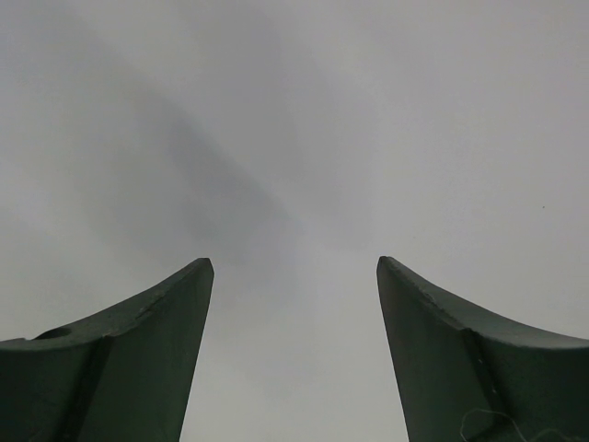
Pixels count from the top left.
Distance from pixel (412,338) to pixel (167,263) (cm)? Digits only.
20.6
Which one's further back, pixel (167,263) or pixel (126,52)?
pixel (167,263)
Which sits closer to the camera, pixel (252,283) or pixel (179,21), in this frame?
pixel (179,21)
distance camera pixel (139,21)
Give it in cm. Digits only.
22.5
